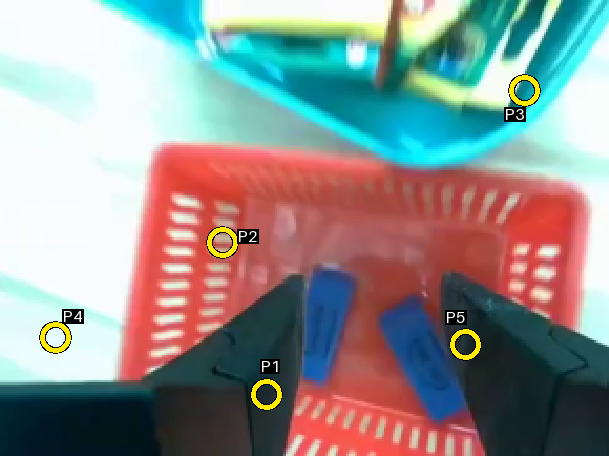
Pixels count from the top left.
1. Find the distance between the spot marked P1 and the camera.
0.069m
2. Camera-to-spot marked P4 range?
0.254m
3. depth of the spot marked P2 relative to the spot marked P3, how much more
0.046m
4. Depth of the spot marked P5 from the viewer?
0.095m
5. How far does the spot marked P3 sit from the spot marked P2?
0.147m
